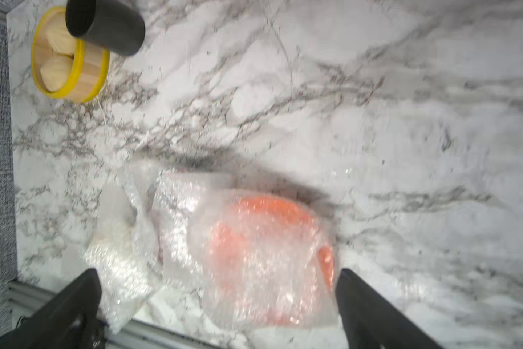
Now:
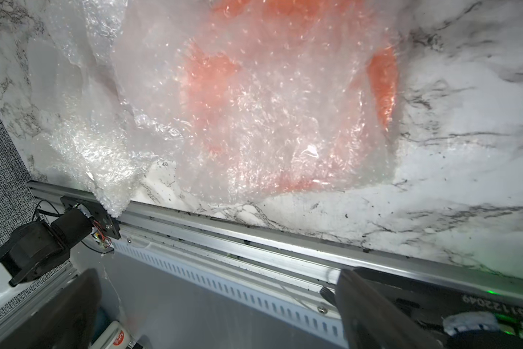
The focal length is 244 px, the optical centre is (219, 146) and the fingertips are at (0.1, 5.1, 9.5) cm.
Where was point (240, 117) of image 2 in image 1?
[248, 270]
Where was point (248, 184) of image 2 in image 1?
[247, 316]
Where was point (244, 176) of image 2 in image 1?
[245, 309]
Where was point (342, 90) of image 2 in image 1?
[305, 264]
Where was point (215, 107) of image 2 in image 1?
[231, 259]
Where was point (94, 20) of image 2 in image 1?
[164, 191]
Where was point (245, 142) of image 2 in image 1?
[249, 286]
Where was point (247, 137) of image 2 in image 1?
[251, 283]
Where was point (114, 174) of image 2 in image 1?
[133, 291]
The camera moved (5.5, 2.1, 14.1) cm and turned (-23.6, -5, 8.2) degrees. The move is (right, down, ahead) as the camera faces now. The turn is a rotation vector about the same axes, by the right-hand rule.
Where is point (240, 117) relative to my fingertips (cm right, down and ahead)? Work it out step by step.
In image 1: (248, 270)
Lens distortion: small, but non-square pixels can throw off triangulation
Depth ≈ 15.8 cm
Right of the camera ≈ 1.4 cm
Down from the camera ≈ -1.7 cm
Offset = (right, down, depth) − fingertips = (1.4, -1.7, 15.8) − (0.1, 5.1, 9.5) = (1.3, -6.8, 6.3) cm
Between the fingers? no
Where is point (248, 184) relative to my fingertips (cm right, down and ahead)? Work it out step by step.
In image 1: (247, 316)
Lens distortion: small
Corrected for the turn = (247, 316) rotated by (23.6, 5, -8.2) degrees = (277, 190)
Disparity in x = 277 − 248 = 29 px
Pixels from centre = 277 − 219 = 58 px
Depth = (focal length × move right − pixels from centre × move ahead) ÷ disparity = (244 × 5.5 − 58 × 14.1) ÷ 29 = (1342 − 817.8) ÷ 29 = 524.2 ÷ 29 = 18.1 cm
Right of the camera ≈ 2.1 cm
Down from the camera ≈ 2.6 cm
Offset = (right, down, depth) − fingertips = (2.1, 2.6, 18.1) − (0.1, 5.1, 9.5) = (2.0, -2.5, 8.6) cm
Between the fingers? no
